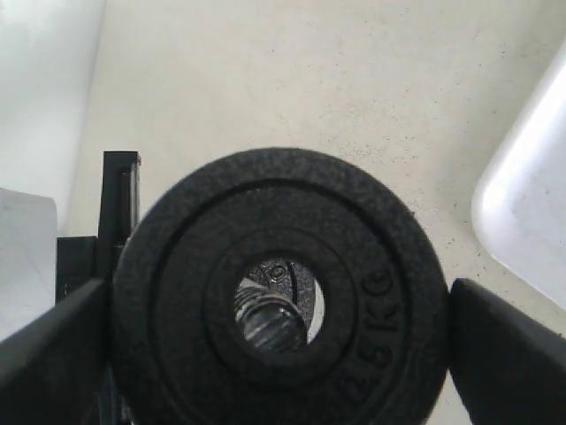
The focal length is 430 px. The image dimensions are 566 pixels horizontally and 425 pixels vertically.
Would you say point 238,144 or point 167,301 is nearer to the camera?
point 167,301

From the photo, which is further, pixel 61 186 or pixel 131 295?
pixel 61 186

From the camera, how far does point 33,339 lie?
8.6 centimetres

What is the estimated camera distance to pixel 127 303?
0.109 m

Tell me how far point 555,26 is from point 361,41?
0.440 ft

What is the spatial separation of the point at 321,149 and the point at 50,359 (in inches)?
11.34

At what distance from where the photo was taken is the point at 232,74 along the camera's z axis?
47.0cm

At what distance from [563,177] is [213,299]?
195 millimetres

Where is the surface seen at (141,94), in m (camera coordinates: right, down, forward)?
(-0.214, -0.150, 0.668)

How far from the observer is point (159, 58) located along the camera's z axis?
0.621 m

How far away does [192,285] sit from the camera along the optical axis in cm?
11.2

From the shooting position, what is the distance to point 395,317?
0.110 metres

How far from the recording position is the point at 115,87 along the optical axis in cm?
76.0

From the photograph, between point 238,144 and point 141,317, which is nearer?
point 141,317

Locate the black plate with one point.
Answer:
[275, 293]

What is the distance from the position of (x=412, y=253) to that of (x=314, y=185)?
0.030 meters

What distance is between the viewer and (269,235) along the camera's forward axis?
4.44 inches

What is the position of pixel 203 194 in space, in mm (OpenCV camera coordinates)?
(-20, 0, 113)
